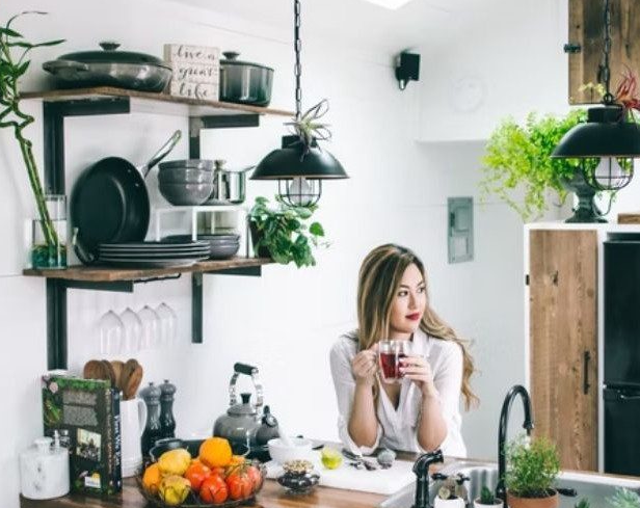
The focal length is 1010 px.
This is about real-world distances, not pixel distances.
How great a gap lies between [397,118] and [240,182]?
1719mm

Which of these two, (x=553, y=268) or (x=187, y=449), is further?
(x=553, y=268)

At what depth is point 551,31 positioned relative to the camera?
15.5ft

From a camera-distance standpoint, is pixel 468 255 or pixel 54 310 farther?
pixel 468 255

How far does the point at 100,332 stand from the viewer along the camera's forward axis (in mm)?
3238

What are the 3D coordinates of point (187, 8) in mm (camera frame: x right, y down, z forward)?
(-469, -868, 3570)

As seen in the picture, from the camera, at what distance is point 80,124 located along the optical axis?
3.14 meters

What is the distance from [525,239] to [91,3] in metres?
2.17

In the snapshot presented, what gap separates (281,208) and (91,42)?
914mm

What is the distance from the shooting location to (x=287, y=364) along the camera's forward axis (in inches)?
167

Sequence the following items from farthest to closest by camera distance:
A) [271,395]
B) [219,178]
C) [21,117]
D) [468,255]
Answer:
[468,255]
[271,395]
[219,178]
[21,117]

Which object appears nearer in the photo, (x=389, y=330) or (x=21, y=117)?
(x=21, y=117)

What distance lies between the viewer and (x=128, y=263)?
2943mm

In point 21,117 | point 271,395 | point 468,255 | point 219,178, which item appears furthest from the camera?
point 468,255

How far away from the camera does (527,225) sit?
4393 millimetres

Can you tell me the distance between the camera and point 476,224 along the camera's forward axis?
228 inches

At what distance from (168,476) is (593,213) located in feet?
7.76

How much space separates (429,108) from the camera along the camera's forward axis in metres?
5.10

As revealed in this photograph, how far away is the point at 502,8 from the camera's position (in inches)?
190

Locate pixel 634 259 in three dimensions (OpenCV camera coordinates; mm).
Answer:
(1282, 21, 4148)

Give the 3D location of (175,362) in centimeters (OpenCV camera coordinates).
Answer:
(-51, 38, 359)

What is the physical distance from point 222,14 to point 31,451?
1.73m

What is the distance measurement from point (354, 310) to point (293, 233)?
1.26 metres
